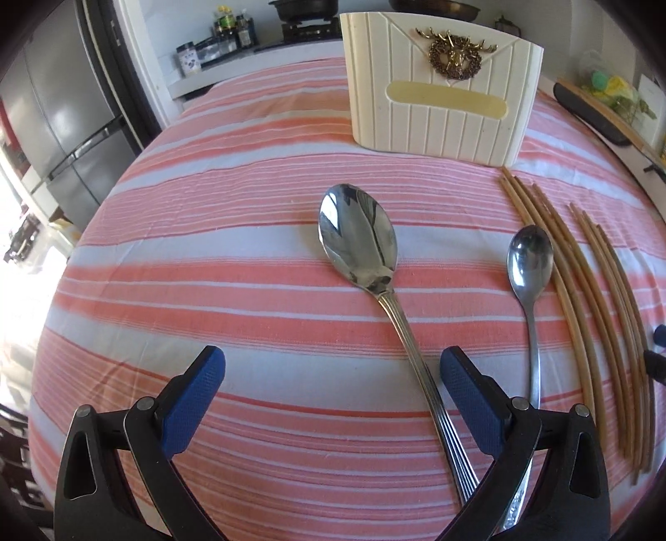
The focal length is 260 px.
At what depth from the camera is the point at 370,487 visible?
0.265 ft

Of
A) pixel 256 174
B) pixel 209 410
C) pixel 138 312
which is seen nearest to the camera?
pixel 209 410

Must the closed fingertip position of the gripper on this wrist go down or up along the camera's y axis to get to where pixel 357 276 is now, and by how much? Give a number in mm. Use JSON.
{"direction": "up", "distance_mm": 34}

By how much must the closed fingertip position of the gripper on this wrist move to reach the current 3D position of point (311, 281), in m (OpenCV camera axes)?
(-0.010, -0.031, 0.009)

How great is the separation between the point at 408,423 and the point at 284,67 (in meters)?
0.681

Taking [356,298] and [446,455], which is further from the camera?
[356,298]

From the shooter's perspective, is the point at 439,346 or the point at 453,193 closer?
the point at 439,346

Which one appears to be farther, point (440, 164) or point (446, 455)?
point (440, 164)

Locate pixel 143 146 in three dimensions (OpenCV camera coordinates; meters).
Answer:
(-0.589, -0.406, 0.576)

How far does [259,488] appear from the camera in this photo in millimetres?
83

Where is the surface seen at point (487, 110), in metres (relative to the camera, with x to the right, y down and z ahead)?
(0.121, -0.127, 0.141)

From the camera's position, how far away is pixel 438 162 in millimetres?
186

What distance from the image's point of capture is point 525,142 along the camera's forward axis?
20.2 centimetres

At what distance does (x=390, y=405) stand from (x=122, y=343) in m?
0.171

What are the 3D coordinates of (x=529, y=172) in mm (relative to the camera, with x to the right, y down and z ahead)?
(189, -98, 176)

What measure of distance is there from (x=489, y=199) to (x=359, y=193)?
4.13 inches

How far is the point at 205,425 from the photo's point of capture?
3.97 inches

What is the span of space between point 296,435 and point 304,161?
0.647 feet

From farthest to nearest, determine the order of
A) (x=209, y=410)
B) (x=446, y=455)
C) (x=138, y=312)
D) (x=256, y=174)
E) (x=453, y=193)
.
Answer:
(x=256, y=174), (x=453, y=193), (x=138, y=312), (x=209, y=410), (x=446, y=455)

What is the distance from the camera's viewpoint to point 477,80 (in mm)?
122

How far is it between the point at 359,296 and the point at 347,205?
0.049 metres

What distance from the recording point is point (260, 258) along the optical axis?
152 mm

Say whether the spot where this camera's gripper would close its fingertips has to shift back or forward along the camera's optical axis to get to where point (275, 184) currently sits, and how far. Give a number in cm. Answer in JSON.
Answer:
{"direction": "forward", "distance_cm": 5.9}

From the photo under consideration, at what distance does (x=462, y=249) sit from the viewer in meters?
0.139

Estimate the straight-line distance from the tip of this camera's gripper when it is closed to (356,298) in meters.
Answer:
0.027

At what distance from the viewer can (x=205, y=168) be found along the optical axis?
0.222m

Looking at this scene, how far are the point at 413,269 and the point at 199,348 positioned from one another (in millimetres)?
126
